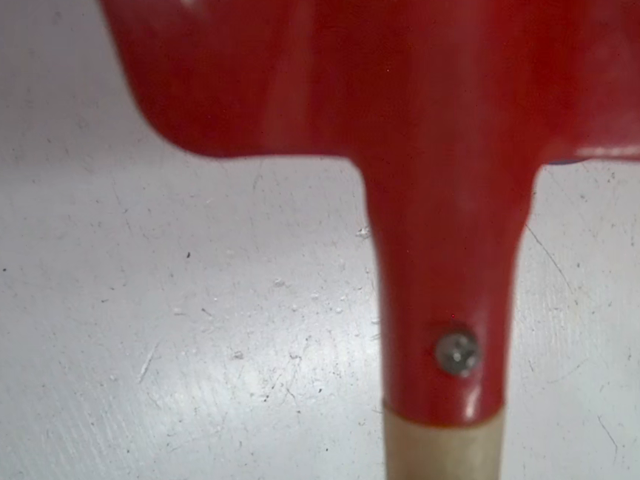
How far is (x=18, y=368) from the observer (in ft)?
0.650

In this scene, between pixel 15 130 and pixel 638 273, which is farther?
pixel 638 273

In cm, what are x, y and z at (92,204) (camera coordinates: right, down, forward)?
(-7.2, -1.0, 19.0)

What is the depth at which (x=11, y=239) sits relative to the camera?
18.9 centimetres

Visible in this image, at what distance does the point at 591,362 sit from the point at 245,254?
180 mm

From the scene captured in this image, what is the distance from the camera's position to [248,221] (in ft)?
0.649

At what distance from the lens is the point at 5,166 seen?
184 mm

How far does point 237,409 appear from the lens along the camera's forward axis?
21.3 cm

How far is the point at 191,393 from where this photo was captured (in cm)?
20.9

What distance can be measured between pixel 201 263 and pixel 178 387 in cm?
4.8

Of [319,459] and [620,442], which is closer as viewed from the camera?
[319,459]

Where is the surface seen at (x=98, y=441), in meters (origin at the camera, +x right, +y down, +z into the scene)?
(-0.082, 0.073, 0.208)

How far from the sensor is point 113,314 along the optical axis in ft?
0.651

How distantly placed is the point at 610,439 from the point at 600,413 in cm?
2.0

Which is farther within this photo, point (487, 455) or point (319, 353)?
point (319, 353)

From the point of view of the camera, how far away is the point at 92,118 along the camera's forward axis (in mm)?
184

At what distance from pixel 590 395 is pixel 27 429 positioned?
25.1 cm

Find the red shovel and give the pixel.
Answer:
(413,52)
